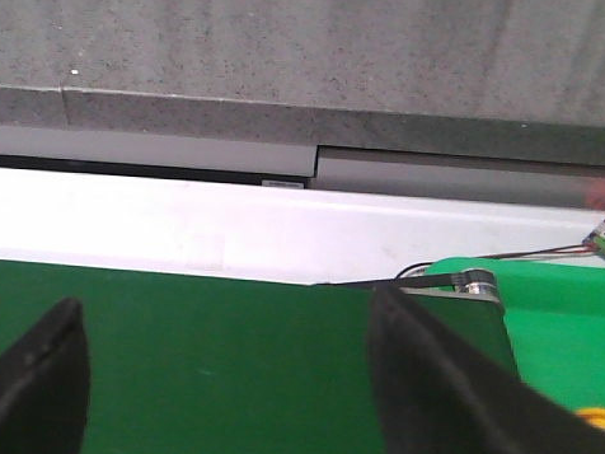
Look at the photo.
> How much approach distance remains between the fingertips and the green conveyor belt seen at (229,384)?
18.3 cm.
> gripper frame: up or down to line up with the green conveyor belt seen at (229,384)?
Down.
